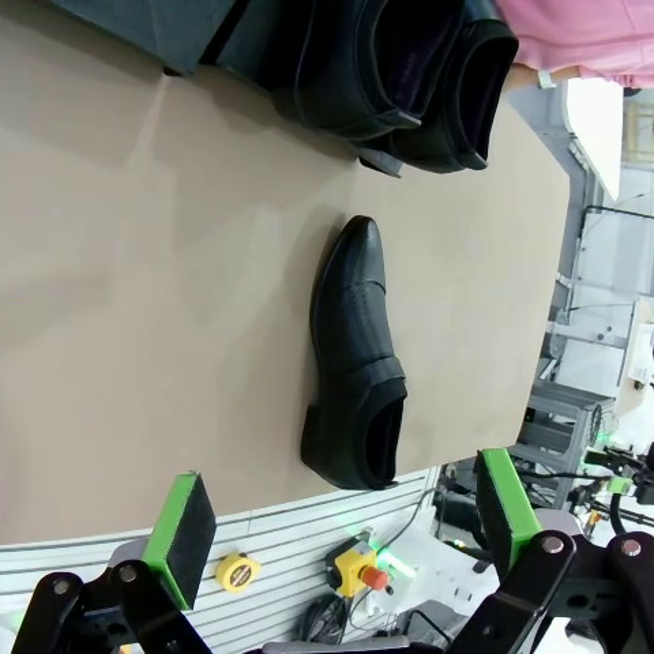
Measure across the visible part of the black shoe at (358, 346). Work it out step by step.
True span ≈ 26.9 cm
Edges: (349, 488), (368, 218)
Span in the image = √((368 − 349)² + (488 − 218)²) = 271 px
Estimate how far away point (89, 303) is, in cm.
32.2
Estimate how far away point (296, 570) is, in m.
0.781
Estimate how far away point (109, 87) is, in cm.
29.2
